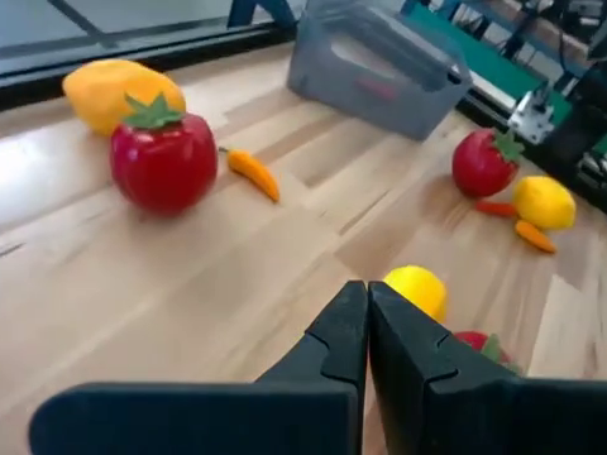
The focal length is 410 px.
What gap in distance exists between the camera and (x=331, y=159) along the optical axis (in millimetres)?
391

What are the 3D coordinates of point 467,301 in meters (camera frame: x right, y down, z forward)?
(0.134, 0.060, 0.325)

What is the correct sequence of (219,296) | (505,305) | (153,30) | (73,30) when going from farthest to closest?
(153,30) > (73,30) > (505,305) > (219,296)

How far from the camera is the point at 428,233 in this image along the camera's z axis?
1.201 ft

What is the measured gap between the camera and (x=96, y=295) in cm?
23.5

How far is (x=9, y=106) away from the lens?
0.990 ft

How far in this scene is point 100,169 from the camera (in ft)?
0.96

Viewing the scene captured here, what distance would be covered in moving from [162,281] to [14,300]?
2.85 inches

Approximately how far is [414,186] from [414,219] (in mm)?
50

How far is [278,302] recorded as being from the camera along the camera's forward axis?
26.9 centimetres

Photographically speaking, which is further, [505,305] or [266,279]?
[505,305]

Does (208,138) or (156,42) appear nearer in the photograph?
(208,138)

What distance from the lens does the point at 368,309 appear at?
8.5 cm

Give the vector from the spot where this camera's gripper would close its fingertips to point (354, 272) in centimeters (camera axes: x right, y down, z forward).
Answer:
(2.1, 1.4, 19.9)

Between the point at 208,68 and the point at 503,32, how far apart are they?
1363mm

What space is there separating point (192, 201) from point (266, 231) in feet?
0.20

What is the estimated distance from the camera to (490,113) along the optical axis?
21.80 inches

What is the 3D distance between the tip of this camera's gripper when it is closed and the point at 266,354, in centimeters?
15.0

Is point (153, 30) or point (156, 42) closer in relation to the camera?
point (156, 42)

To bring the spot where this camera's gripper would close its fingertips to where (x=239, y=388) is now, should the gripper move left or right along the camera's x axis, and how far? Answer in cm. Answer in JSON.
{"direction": "left", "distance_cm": 2.3}

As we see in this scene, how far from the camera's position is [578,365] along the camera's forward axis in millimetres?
317

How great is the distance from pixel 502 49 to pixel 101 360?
158.0cm

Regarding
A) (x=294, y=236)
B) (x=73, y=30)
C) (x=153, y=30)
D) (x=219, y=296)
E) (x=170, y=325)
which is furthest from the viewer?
(x=153, y=30)

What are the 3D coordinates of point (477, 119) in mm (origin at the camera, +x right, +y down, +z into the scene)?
(245, -152, 560)

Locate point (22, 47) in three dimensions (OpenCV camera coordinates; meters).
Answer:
(-1.112, -0.715, 1.698)

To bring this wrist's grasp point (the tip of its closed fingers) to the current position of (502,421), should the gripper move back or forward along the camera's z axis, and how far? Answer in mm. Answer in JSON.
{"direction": "back", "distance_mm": 71}

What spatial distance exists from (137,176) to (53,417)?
0.739 ft
